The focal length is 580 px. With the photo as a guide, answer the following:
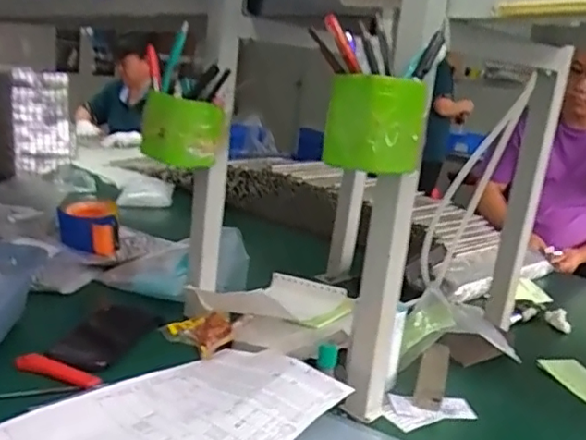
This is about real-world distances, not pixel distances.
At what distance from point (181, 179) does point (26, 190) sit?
466 millimetres

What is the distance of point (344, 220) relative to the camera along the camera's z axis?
1.06 m

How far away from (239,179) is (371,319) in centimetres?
99.7

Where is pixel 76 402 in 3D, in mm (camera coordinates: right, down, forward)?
(-223, 188, 599)

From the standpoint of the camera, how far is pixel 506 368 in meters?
0.84

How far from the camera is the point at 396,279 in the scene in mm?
624

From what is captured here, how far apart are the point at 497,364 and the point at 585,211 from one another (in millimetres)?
1334

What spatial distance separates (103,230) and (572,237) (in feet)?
5.25

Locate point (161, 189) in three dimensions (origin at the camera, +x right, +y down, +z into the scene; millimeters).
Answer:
(-386, -91, 1707)

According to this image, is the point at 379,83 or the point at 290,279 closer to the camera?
the point at 379,83

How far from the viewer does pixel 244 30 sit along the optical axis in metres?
0.76

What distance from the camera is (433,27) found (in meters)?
0.54

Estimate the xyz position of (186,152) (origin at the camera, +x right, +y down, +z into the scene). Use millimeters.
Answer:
(-134, -84, 728)

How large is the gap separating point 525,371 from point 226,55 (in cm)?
61.3

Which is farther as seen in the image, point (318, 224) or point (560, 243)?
point (560, 243)

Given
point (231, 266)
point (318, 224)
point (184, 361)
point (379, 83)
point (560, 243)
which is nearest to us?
point (379, 83)

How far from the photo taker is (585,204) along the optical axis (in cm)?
195.8

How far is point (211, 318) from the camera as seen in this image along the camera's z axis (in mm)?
797

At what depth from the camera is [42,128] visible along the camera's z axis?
5.861 ft

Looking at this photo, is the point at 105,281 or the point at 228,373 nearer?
the point at 228,373

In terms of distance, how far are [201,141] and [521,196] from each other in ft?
1.51

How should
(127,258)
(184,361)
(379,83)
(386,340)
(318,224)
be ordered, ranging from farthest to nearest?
1. (318,224)
2. (127,258)
3. (184,361)
4. (386,340)
5. (379,83)

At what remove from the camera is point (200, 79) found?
2.398 feet
